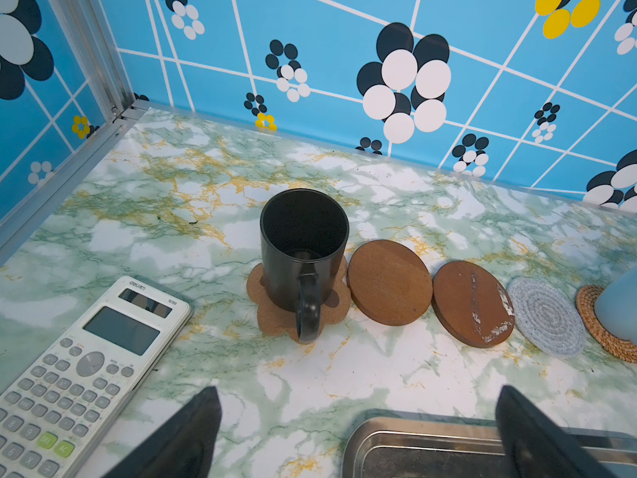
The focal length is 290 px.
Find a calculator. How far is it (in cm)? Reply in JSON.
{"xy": [26, 456], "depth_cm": 20.0}
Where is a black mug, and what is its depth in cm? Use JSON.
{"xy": [303, 220], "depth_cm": 30.4}
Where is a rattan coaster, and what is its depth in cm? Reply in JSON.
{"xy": [621, 348], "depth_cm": 37.3}
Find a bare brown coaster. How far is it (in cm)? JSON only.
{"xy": [473, 307], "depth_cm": 35.7}
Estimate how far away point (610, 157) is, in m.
0.543
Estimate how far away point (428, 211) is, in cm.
45.9
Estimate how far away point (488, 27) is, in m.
0.407
